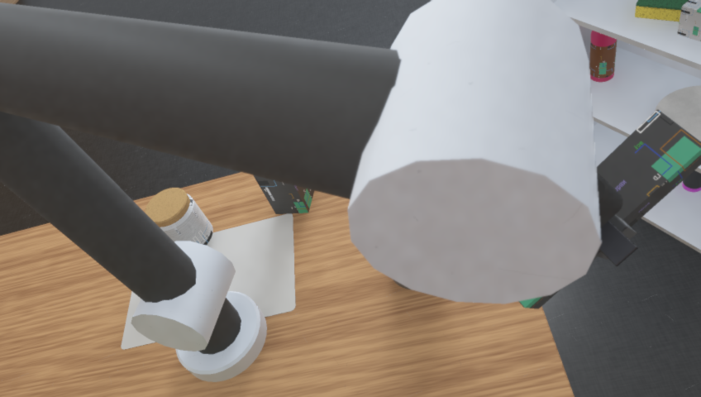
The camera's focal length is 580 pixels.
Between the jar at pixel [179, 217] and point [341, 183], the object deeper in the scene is the jar at pixel [179, 217].
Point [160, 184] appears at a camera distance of 2.415 m.
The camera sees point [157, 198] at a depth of 1.014 m.
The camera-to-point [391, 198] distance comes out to 0.237 m.
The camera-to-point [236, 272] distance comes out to 0.991 m.
